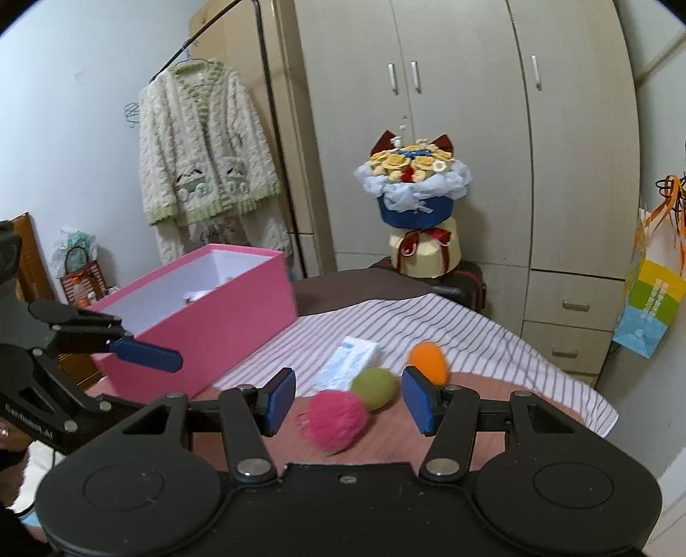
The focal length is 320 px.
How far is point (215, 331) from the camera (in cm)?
36.7
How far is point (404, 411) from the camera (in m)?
0.304
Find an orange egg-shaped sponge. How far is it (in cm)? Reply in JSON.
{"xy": [425, 356], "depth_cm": 32.4}
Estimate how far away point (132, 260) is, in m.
1.410
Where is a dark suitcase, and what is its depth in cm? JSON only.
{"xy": [463, 285], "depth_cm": 81.9}
